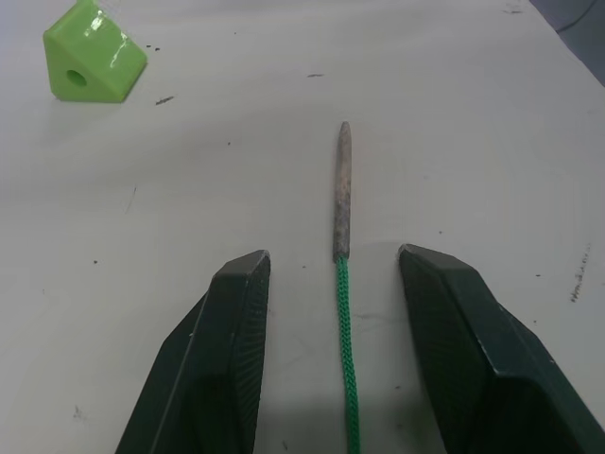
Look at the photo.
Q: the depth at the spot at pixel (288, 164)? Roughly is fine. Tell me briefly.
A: 5 in.
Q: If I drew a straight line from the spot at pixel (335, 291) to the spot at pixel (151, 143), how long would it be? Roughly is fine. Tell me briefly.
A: Just about 3 in.
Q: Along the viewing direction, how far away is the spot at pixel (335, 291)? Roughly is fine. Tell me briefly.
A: Somewhere near 4 in.
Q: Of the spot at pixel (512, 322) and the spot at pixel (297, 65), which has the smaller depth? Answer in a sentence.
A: It's the spot at pixel (512, 322).
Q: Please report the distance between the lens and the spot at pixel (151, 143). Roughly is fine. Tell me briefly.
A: 5 in from the camera.
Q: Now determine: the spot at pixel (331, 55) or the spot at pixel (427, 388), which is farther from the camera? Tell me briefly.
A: Probably the spot at pixel (331, 55).
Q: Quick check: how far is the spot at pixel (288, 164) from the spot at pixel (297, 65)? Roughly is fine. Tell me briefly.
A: Estimated: 2 in.
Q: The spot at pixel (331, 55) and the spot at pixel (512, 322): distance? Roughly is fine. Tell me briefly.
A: Close to 5 in.
